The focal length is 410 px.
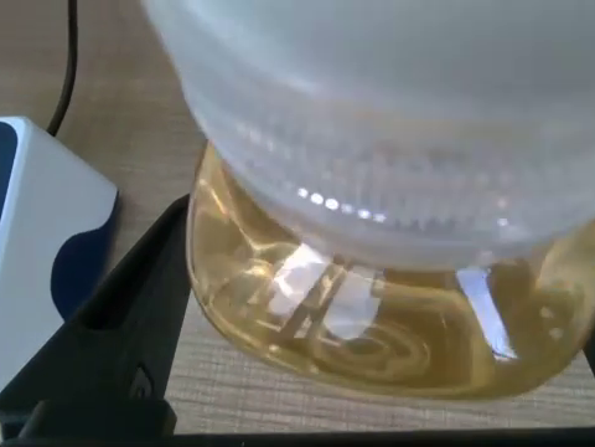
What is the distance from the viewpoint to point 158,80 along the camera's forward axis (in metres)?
0.254

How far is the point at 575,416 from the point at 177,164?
21.6 centimetres

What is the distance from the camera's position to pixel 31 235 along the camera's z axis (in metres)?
0.170

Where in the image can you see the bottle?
(397, 309)

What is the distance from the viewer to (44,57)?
277 mm

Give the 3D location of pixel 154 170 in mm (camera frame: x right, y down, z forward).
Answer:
(-76, -28, 223)

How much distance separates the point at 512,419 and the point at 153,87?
25.5cm

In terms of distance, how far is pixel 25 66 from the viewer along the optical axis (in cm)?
27.4

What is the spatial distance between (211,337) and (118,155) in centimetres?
11.8

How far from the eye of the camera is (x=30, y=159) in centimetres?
17.1

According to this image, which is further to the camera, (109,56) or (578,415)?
(109,56)

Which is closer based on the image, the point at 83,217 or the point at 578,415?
the point at 578,415

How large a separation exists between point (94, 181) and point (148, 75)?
9.1cm

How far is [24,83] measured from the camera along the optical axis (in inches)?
10.47

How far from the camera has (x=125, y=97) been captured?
0.823 ft

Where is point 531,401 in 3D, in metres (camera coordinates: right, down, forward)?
(0.094, 0.071, 0.154)

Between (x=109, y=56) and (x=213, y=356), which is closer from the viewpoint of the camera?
(x=213, y=356)

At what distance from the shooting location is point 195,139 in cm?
22.8
